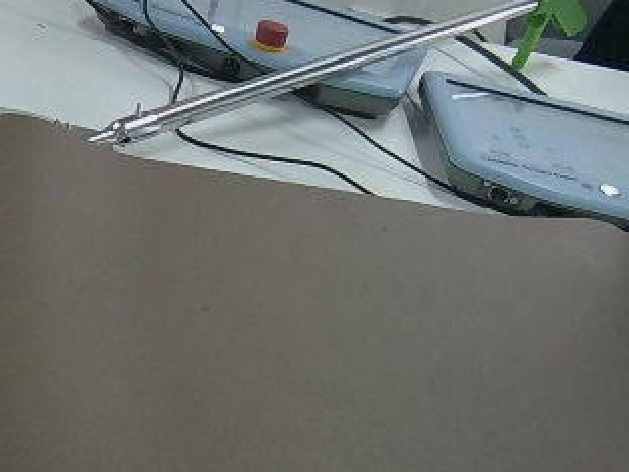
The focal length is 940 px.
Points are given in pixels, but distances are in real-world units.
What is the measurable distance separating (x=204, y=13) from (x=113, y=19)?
7.7cm

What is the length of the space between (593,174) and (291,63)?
0.24m

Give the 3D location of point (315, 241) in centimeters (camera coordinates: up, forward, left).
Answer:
(-0.2, 41.2, 0.0)

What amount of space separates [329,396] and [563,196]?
411 mm

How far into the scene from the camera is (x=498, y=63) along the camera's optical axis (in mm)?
958

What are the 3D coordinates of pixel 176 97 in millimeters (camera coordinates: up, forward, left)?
(106, 726, 107)

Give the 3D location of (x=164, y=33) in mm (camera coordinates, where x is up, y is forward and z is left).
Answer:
(165, 771, 123)

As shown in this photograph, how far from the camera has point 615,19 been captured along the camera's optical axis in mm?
1311

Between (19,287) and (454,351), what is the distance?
0.17m

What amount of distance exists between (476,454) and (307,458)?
6.2cm

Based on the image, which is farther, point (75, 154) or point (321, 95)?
point (321, 95)

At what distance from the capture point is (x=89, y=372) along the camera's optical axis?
29.3 cm

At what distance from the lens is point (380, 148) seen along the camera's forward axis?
728 mm

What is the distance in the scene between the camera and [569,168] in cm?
73.6

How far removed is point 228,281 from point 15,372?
105mm

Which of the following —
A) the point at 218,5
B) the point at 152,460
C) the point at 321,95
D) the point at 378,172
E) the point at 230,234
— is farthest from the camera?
the point at 218,5

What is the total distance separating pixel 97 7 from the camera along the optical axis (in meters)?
0.80

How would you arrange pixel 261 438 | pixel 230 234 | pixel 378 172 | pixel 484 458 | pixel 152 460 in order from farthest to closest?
pixel 378 172
pixel 230 234
pixel 484 458
pixel 261 438
pixel 152 460

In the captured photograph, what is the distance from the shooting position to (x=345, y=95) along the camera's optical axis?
0.78 meters

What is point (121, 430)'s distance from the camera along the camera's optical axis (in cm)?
27.4

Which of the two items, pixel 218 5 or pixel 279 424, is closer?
pixel 279 424

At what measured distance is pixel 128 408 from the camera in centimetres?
28.4

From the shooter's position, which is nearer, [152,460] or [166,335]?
[152,460]
